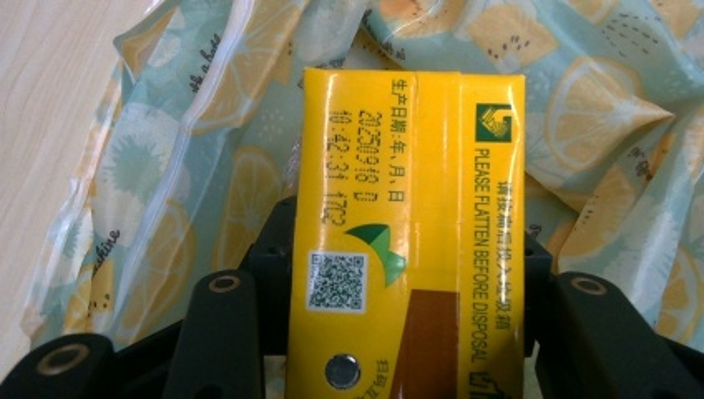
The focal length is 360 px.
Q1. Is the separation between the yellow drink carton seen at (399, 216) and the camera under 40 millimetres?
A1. no

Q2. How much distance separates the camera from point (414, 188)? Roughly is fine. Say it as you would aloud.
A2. fifty-three millimetres

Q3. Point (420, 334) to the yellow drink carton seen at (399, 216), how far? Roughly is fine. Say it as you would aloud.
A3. seventeen millimetres

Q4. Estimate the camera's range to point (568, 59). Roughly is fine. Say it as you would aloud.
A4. one hundred twenty-one millimetres

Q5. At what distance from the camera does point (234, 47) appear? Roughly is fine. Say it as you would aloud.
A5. ninety-seven millimetres

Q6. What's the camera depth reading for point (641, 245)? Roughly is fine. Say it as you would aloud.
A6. one hundred seven millimetres

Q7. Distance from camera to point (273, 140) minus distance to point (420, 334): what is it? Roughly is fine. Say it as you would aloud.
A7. seventy-five millimetres

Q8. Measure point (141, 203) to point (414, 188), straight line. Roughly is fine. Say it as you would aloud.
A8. one hundred three millimetres

